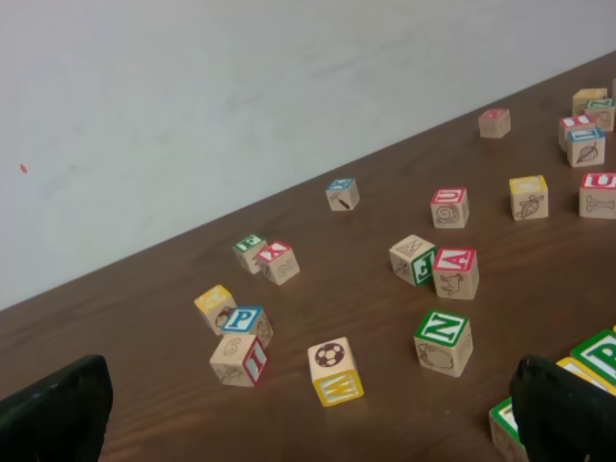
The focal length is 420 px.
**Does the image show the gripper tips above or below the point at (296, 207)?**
below

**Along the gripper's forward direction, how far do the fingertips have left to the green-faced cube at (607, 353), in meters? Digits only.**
0.105

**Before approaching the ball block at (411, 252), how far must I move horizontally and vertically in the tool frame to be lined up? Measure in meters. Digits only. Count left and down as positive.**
[-0.089, 0.102]

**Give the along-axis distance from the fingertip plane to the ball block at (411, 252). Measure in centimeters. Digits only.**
24.4

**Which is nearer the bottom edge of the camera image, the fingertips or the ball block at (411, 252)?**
the fingertips

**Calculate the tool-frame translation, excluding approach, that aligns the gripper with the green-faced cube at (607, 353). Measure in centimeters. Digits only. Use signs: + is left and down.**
[-16.6, 8.9]

